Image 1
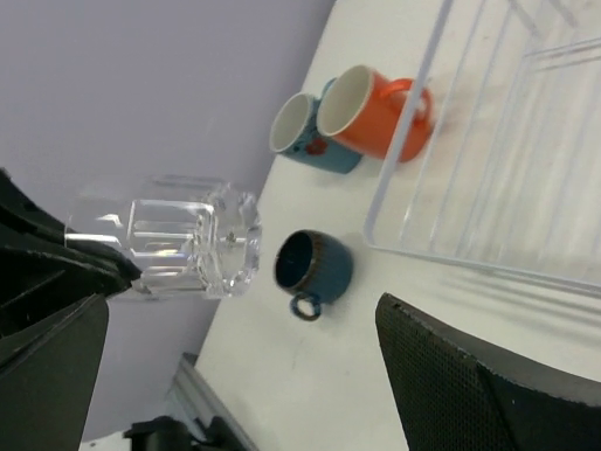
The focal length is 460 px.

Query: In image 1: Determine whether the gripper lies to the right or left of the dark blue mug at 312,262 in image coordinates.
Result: Left.
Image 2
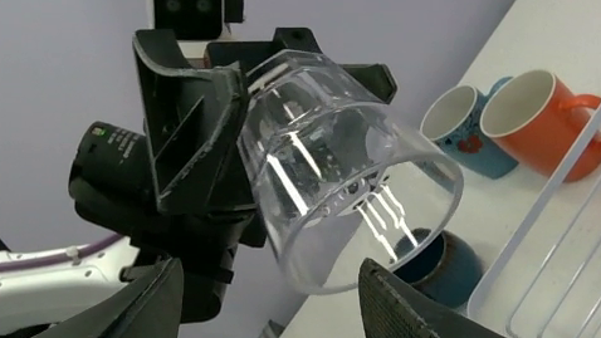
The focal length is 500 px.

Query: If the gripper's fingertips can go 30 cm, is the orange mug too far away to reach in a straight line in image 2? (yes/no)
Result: Yes.
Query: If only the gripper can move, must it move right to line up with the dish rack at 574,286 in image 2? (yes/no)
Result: Yes.
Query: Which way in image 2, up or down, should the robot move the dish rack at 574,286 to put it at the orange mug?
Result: Up.
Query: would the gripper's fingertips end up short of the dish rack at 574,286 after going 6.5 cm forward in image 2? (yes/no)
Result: Yes.
